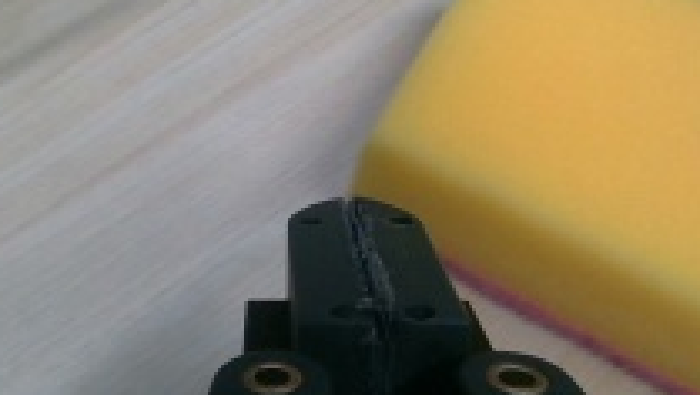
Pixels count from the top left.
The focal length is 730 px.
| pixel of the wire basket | Wire basket not found. |
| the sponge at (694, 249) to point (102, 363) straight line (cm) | 10.3 |
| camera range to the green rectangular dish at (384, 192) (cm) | Can't see any green rectangular dish. |
